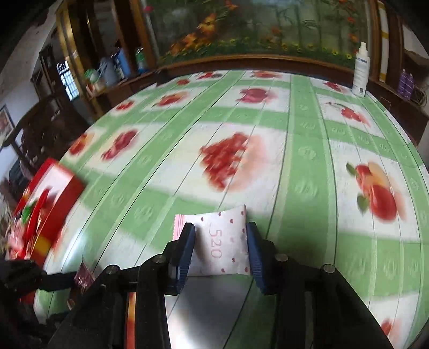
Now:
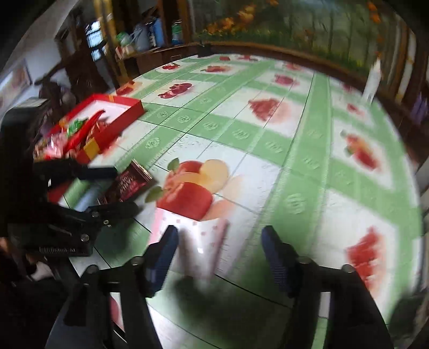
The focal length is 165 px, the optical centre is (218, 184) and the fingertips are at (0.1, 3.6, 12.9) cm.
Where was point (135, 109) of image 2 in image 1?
[72, 186]
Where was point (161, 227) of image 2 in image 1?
out of view
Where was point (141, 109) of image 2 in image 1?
[80, 183]
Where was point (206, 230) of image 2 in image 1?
out of view
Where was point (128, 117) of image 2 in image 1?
[67, 198]
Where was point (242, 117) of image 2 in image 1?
[188, 188]
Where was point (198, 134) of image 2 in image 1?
[129, 231]
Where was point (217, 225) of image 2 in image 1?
out of view
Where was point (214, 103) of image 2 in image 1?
[153, 163]
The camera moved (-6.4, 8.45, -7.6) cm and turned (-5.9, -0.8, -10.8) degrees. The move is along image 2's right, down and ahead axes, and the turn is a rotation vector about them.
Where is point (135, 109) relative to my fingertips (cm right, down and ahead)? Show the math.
In image 1: (72, 186)
Lens distortion: too large to triangulate
Depth ≈ 25.1 cm
Right of the camera ≈ -15.2 cm
Down from the camera ≈ -13.7 cm
From the fingertips = (right, down, depth) - fingertips = (-15.2, -13.7, 25.1) - (0.1, 3.6, 12.9) = (-15.3, -17.3, 12.2) cm
Between the fingers? no
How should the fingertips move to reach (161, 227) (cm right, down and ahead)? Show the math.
In image 1: out of view, so can't triangulate
Depth ≈ 14.1 cm
Right of the camera ≈ -5.3 cm
Down from the camera ≈ 3.9 cm
From the fingertips = (right, down, depth) - fingertips = (-5.3, 3.9, 14.1) - (0.1, 3.6, 12.9) = (-5.4, 0.3, 1.2) cm
Between the fingers? no
